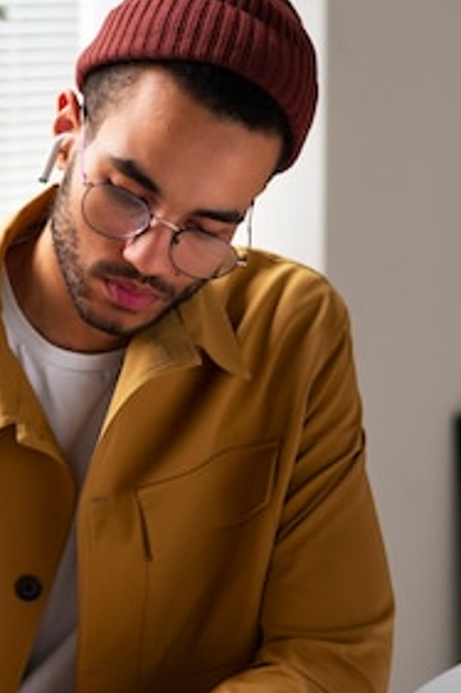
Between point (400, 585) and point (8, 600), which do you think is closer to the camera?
point (8, 600)

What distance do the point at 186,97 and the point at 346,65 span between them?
135 cm

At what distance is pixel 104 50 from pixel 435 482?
1696 mm

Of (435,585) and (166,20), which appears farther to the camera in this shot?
(435,585)

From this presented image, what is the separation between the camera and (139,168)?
1856 millimetres

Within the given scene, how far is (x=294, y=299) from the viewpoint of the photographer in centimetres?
204

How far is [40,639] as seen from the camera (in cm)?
201

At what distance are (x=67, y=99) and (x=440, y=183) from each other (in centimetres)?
148

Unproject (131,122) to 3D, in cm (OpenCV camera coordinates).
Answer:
(-9, -20, 187)

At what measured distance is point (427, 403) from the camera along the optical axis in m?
3.43

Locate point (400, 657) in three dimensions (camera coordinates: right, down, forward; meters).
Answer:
(0.28, 0.50, 3.46)

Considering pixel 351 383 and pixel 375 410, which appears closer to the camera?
pixel 351 383

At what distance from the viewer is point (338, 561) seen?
6.51 ft

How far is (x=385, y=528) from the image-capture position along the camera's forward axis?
3357 mm

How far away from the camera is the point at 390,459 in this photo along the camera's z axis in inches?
133

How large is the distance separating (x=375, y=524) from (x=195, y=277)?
1.04ft

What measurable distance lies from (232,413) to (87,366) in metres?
0.15

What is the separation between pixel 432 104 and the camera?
3.35 metres

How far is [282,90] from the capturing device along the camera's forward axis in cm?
189

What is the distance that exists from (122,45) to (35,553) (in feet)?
1.52

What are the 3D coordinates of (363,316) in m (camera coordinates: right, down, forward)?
(0.20, -0.04, 3.27)
